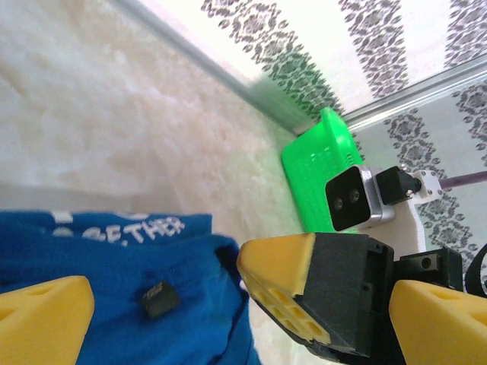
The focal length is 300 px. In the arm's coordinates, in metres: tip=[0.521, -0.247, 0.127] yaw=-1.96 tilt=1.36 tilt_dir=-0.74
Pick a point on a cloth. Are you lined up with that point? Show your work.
Cloth: pixel (115, 262)
Going straight down, the gripper lands at: (48, 338)
Offset right in the picture ≈ -0.003 m
Offset up in the picture ≈ 0.027 m
Picture right, in the arm's axes = (cos(yaw), sin(yaw)) = (cos(-1.96), sin(-1.96)) = (-0.379, -0.925)
Picture up, in the arm's axes = (-sin(yaw), cos(yaw)) = (0.925, -0.379)
Move = offset right * picture right + offset up * picture up = -0.003 * (-0.379, -0.925) + 0.027 * (0.925, -0.379) = (0.026, -0.007) m
Goal = tip + move = (0.521, -0.247) + (0.026, -0.007) = (0.547, -0.254) m
Length of the move = sqrt(0.026^2 + (-0.007)^2) = 0.027 m
Lined up (within 0.02 m)? 0.027 >= 0.02, so no
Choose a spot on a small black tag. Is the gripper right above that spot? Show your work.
Small black tag: pixel (160, 298)
Going straight down, the gripper lands at: (48, 338)
Offset right in the picture ≈ 0.017 m
Offset up in the picture ≈ 0.014 m
Picture right, in the arm's axes = (cos(yaw), sin(yaw)) = (cos(-1.96), sin(-1.96)) = (-0.379, -0.925)
Picture up, in the arm's axes = (-sin(yaw), cos(yaw)) = (0.925, -0.379)
Move = offset right * picture right + offset up * picture up = 0.017 * (-0.379, -0.925) + 0.014 * (0.925, -0.379) = (0.007, -0.021) m
Goal = tip + move = (0.521, -0.247) + (0.007, -0.021) = (0.528, -0.268) m
Length of the move = sqrt(0.007^2 + (-0.021)^2) = 0.022 m
Lined up (within 0.02 m)? 0.022 >= 0.02, so no
